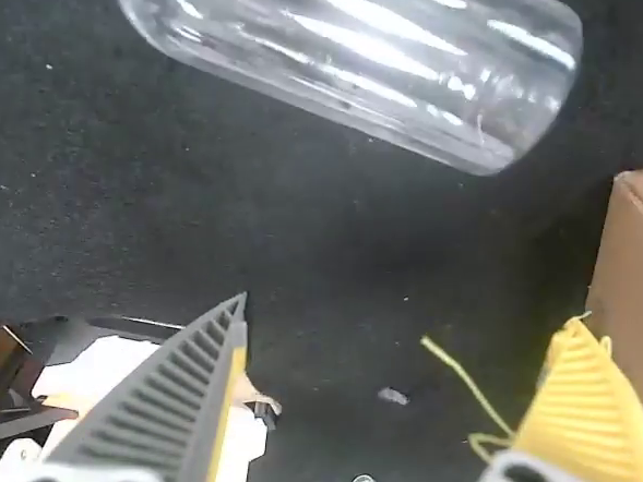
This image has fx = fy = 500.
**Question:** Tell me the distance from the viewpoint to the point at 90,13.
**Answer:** About 0.134 m

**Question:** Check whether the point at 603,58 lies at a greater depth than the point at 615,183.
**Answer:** No

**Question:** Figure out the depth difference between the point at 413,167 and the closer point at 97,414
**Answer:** About 0.074 m

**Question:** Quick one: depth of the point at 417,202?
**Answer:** About 0.167 m

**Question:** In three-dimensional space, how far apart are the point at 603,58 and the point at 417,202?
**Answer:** About 0.065 m

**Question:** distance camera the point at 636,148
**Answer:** About 0.152 m

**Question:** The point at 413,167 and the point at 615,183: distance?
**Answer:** About 0.063 m

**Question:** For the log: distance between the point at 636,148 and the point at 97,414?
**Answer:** About 0.160 m

